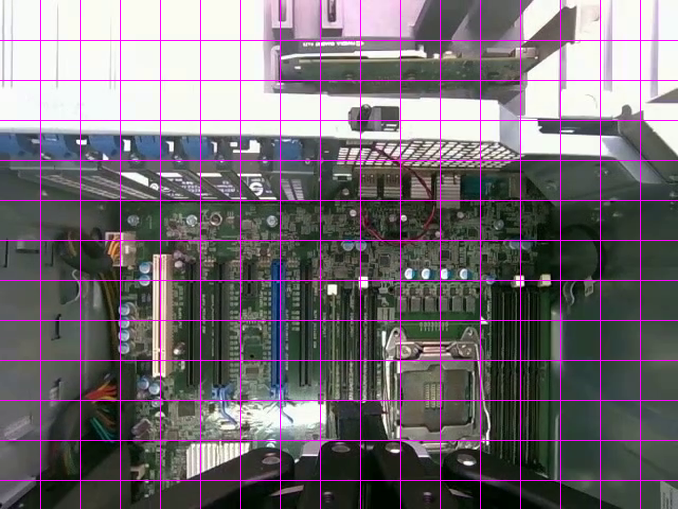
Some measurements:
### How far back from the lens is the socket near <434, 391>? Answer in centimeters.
31.4cm.

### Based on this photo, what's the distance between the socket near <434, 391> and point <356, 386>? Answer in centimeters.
5.9cm.

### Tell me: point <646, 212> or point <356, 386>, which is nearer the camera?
Point <646, 212>.

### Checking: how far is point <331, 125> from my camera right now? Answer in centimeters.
16.1cm.

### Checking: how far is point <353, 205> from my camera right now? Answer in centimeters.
31.3cm.

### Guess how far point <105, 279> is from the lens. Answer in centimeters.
29.0cm.

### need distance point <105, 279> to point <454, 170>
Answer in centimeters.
25.3cm.

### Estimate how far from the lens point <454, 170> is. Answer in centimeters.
28.3cm.

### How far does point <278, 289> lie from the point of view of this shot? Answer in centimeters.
30.3cm.

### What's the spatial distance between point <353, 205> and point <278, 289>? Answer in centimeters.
8.3cm.

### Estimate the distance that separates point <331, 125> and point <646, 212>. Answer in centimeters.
18.5cm.

